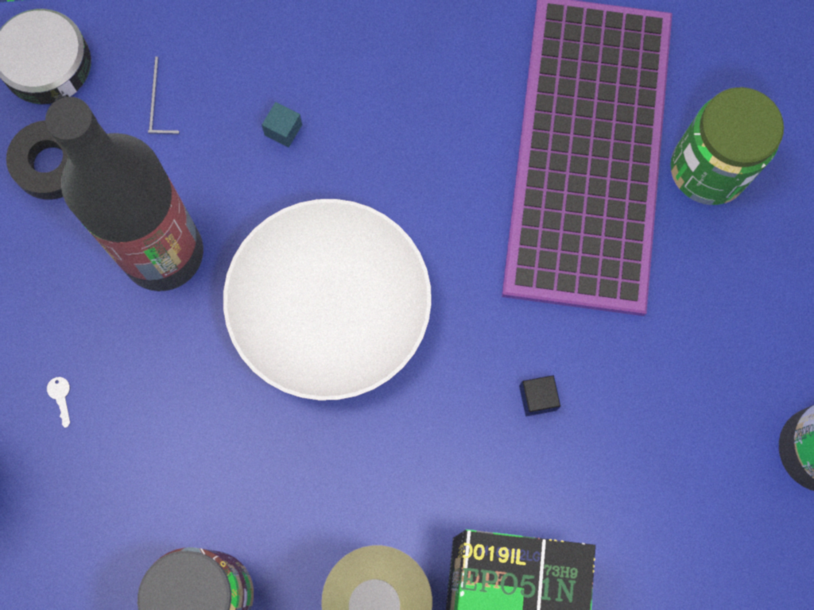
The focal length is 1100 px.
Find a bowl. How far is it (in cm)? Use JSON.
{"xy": [327, 299], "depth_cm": 99.4}
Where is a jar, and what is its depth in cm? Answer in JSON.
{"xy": [726, 145], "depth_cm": 92.4}
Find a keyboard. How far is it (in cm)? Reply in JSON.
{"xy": [589, 157], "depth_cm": 102.0}
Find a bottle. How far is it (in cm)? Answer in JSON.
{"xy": [125, 199], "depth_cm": 80.0}
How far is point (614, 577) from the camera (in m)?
0.94
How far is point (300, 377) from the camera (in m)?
0.96
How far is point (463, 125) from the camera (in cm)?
104.1
